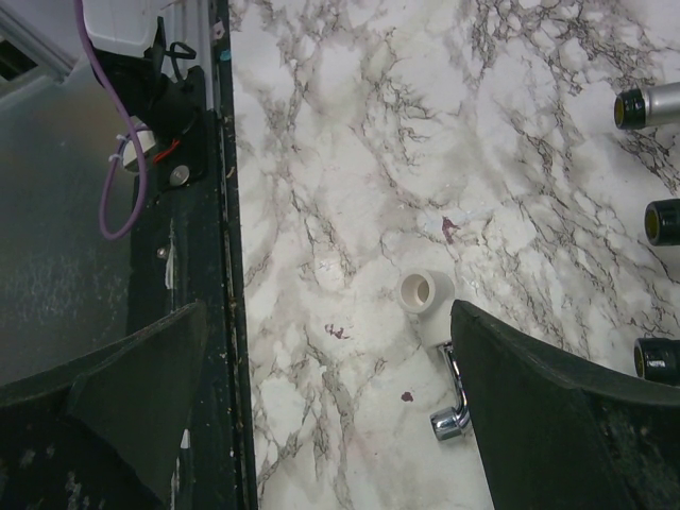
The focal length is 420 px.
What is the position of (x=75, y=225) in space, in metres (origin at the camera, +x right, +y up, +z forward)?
(-0.361, 0.044, 0.557)

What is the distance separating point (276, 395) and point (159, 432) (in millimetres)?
267

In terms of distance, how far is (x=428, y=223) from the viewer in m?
0.377

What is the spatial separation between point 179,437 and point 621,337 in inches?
11.71

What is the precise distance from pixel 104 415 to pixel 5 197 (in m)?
0.753

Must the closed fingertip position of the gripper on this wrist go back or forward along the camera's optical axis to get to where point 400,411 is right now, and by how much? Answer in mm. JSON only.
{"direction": "forward", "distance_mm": 176}

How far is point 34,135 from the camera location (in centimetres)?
68.9

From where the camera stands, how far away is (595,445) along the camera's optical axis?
2.44 inches

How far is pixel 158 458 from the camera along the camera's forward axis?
0.110 metres

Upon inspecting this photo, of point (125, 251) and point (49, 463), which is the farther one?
point (125, 251)

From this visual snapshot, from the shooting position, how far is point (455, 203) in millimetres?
375

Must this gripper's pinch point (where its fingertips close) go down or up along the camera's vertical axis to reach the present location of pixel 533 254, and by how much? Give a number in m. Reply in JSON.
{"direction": "up", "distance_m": 0.022}

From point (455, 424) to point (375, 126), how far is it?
0.981 ft

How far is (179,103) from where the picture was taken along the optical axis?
0.510m

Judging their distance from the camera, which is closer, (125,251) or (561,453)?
(561,453)

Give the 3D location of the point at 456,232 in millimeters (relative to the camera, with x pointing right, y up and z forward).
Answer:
(99, 23, 365)

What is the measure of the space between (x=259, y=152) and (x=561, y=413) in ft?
1.519

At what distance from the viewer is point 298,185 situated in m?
0.448

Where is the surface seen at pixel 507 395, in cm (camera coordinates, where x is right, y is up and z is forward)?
(3.8, -3.2, 9.6)

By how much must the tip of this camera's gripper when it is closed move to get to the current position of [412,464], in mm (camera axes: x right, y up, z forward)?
(57, -134, 159)

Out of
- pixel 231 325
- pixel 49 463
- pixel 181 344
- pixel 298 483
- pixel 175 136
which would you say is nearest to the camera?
pixel 49 463

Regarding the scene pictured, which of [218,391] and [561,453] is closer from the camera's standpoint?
[561,453]

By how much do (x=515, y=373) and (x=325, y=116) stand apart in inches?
16.85

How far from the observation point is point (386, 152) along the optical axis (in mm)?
423

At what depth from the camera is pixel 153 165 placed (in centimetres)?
53.4

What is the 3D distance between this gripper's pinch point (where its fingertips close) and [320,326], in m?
0.232

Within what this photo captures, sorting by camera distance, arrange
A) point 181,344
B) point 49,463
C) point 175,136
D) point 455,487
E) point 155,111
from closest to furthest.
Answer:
point 49,463 < point 181,344 < point 455,487 < point 155,111 < point 175,136
